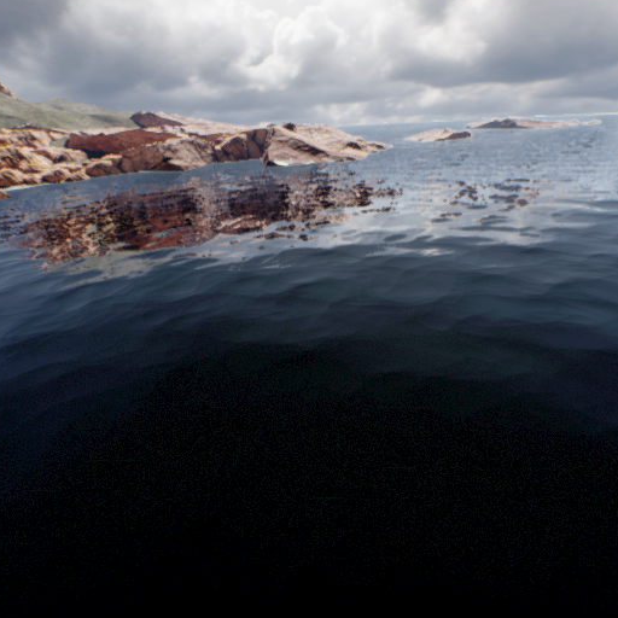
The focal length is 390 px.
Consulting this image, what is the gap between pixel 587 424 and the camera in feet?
56.2

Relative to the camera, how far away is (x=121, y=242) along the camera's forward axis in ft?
159

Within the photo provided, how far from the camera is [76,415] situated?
1887 cm

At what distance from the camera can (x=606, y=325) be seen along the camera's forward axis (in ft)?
81.8

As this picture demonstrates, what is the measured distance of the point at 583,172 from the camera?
79556mm

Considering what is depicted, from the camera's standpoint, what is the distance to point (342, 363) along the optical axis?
22151 millimetres

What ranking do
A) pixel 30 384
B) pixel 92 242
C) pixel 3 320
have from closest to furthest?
1. pixel 30 384
2. pixel 3 320
3. pixel 92 242

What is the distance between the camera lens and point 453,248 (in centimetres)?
4041

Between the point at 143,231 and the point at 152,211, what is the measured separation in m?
13.4

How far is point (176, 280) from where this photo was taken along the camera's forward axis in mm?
35537

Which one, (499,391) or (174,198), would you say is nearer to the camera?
(499,391)

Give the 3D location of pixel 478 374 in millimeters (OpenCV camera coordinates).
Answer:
(9050, 3544, 20737)

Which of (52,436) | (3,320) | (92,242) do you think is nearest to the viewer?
(52,436)

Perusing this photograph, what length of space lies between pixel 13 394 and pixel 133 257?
2420 cm

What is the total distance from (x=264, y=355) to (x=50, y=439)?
1160 centimetres

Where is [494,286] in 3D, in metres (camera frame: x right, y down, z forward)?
(14.63, -1.71, 31.20)

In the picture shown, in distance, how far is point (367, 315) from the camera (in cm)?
2753

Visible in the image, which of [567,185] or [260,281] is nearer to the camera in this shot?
[260,281]

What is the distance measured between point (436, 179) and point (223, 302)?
6485 centimetres

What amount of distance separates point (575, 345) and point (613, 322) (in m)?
4.67

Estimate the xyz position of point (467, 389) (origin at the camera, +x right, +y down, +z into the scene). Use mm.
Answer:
(8060, 4107, 19668)

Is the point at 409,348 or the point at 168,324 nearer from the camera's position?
the point at 409,348

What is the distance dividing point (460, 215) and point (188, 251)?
3519 cm
